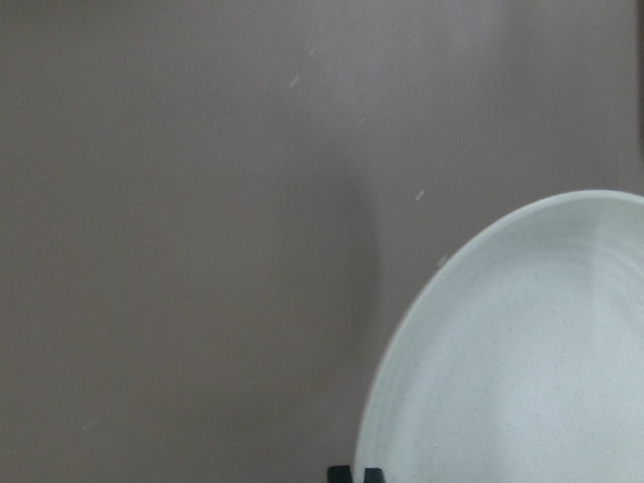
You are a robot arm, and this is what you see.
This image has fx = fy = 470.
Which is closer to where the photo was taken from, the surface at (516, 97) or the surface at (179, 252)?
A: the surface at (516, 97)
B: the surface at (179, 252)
B
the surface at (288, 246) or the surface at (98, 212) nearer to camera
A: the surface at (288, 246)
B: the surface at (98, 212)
B
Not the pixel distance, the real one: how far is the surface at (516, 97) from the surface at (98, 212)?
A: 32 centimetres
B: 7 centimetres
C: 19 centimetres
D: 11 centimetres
A
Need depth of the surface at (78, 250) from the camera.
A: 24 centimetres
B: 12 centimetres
A
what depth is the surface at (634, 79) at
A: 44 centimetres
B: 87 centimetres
A
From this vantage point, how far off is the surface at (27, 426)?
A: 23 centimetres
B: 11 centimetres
A
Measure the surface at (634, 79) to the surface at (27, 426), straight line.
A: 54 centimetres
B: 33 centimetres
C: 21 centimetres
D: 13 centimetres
A
